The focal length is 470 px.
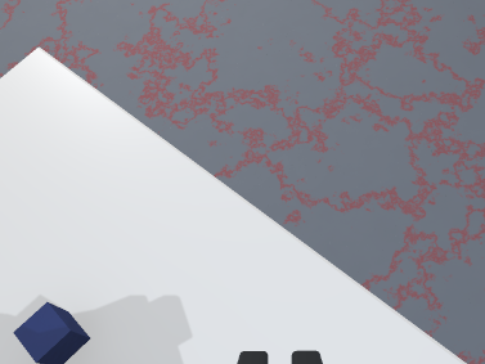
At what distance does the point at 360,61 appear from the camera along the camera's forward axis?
43.60 inches

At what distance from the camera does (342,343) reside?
0.218 m

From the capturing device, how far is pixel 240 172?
3.337 feet

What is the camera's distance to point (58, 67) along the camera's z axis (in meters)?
0.339

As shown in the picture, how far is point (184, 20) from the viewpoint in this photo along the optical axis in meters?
1.265

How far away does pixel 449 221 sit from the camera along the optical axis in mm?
884

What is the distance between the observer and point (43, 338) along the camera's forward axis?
0.738 feet

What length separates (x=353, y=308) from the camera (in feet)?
0.741

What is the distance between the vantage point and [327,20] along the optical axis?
1.185 m

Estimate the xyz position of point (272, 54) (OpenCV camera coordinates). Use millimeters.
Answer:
(73, -300, 1161)

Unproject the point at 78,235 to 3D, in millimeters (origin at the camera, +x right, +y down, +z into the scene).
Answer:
(-92, 31, 273)
